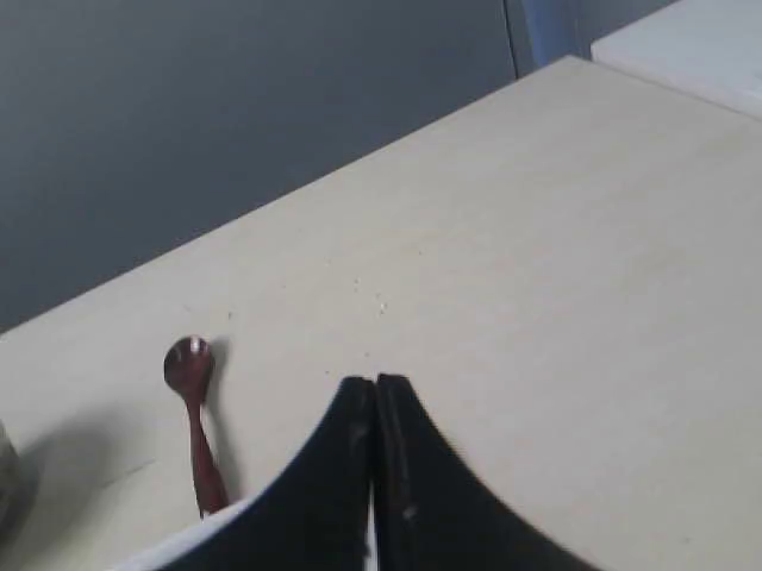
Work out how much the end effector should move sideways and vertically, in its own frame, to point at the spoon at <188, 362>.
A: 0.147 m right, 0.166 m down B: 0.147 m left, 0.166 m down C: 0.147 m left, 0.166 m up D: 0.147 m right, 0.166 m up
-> B
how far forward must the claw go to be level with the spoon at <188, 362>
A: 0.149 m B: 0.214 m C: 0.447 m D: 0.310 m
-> D
